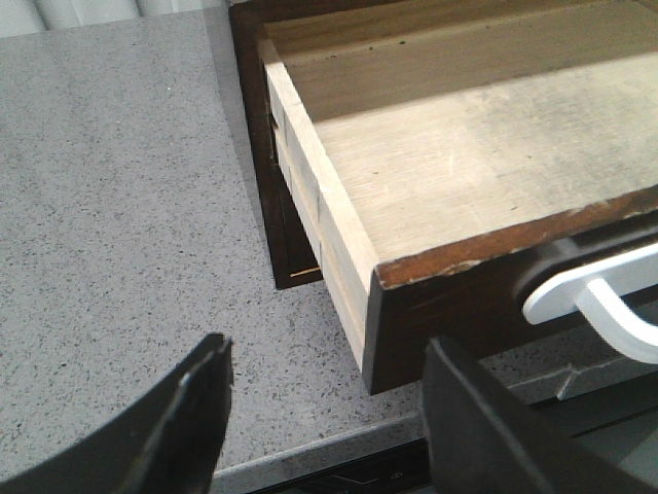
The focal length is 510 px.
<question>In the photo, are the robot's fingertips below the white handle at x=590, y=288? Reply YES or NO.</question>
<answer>YES</answer>
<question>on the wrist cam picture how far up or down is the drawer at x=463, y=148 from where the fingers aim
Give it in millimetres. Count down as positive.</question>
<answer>-10</answer>
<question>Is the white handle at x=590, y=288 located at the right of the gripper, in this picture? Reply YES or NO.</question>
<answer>YES</answer>
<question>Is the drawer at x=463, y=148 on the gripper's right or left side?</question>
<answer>right</answer>
